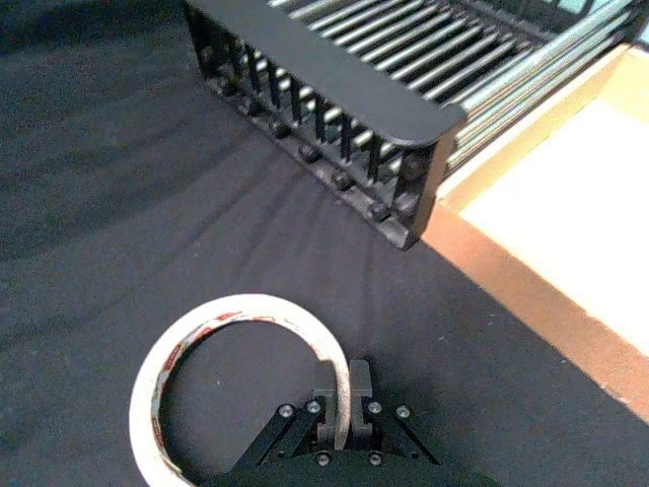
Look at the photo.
How far does the spot at [433, 59] lie from the point of view of this shot?
(A) 312 mm
(B) 165 mm
(C) 592 mm
Answer: (A) 312 mm
Need depth of the spot at [119, 17] from the camera.
(A) 97 mm
(B) 191 mm
(C) 378 mm
Answer: (C) 378 mm
Along the viewing direction, how far away is the spot at [118, 428]?
(A) 565 mm
(B) 177 mm
(C) 1009 mm
(D) 316 mm
Answer: (B) 177 mm
What's the camera depth reading for the spot at [317, 209]?
(A) 245 mm
(B) 127 mm
(C) 909 mm
(D) 472 mm
Answer: (A) 245 mm
Which sits closer to the camera, the spot at [345, 228] or the spot at [39, 99], in this frame?
(A) the spot at [39, 99]
(B) the spot at [345, 228]
Answer: (B) the spot at [345, 228]
What depth does the camera see the spot at [83, 347] at?
(A) 132 mm
(B) 298 mm
(C) 198 mm
Answer: (C) 198 mm
How much is the distance from the spot at [118, 428] to the spot at [317, 209]?
(A) 80 mm
(B) 291 mm
(C) 556 mm
(D) 152 mm
Answer: (D) 152 mm
